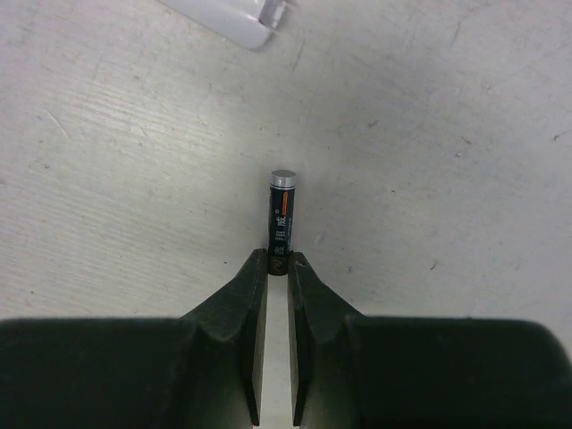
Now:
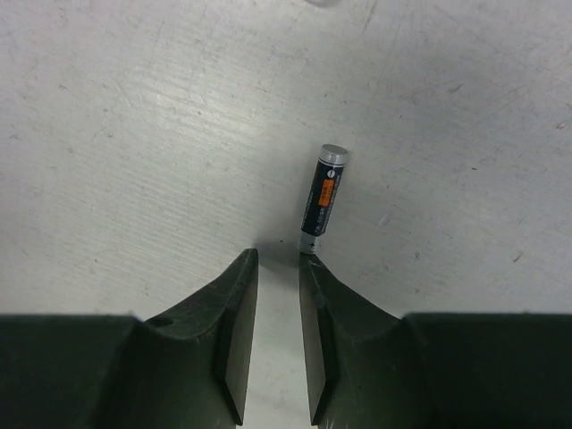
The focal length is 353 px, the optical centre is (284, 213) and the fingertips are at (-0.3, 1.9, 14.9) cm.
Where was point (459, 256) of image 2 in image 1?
[386, 267]
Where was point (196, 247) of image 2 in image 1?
[140, 272]
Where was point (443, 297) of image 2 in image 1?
[375, 304]
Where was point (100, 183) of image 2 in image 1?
[36, 214]
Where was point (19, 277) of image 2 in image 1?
out of view
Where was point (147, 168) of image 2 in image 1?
[88, 197]
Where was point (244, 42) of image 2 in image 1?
[183, 80]
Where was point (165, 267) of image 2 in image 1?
[109, 294]
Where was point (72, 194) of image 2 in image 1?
[4, 226]
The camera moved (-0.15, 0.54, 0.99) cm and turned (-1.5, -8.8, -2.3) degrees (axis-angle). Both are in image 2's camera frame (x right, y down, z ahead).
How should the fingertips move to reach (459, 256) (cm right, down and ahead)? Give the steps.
Match in image 1: (386, 267)
Lens distortion: small, but the shift is too small to rely on once the turn is undone
Depth ≈ 13.9 cm
Right of the camera = (x - centre x) * depth / focal length = (459 - 284) * 13.9 / 353 = 6.9 cm
Down from the camera = (y - centre y) * depth / focal length = (256 - 213) * 13.9 / 353 = 1.7 cm
From the fingertips = (right, down, depth) - fingertips = (6.9, 1.7, 13.9) - (-0.3, 1.9, 14.9) = (7.2, -0.2, -1.0) cm
Between the fingers? no
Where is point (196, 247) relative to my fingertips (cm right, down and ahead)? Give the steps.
Match in image 1: (140, 272)
Lens distortion: small
With the camera's turn undone = (140, 272) rotated by (1.5, 8.8, 2.3) degrees = (198, 255)
Shift in y = 255 - 247 = 8 px, too small to triangulate
Depth ≈ 15.6 cm
Right of the camera = (x - centre x) * depth / focal length = (196 - 284) * 15.6 / 353 = -3.9 cm
Down from the camera = (y - centre y) * depth / focal length = (247 - 213) * 15.6 / 353 = 1.5 cm
From the fingertips = (right, down, depth) - fingertips = (-3.9, 1.5, 15.6) - (-0.3, 1.9, 14.9) = (-3.6, -0.4, 0.7) cm
Between the fingers? maybe
